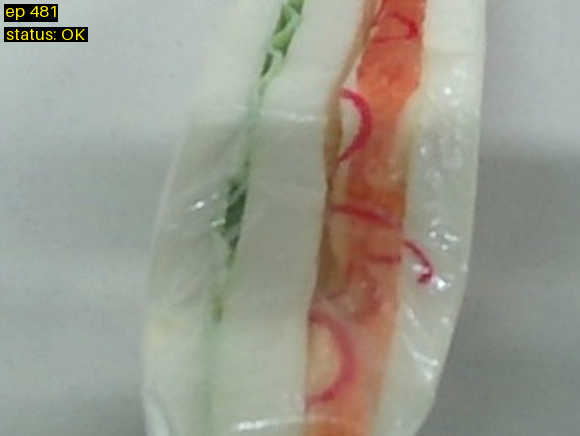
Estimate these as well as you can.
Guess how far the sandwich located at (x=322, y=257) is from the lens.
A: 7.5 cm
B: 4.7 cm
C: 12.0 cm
C

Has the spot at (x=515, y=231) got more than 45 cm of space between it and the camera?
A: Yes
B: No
B

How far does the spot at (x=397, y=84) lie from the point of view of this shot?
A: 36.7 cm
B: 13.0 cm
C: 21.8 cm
B

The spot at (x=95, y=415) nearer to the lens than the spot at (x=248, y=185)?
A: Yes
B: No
B

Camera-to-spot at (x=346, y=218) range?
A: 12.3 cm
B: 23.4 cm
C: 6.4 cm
A

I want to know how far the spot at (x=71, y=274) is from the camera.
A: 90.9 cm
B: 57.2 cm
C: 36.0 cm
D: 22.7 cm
D

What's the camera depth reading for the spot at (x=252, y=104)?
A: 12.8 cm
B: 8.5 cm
A

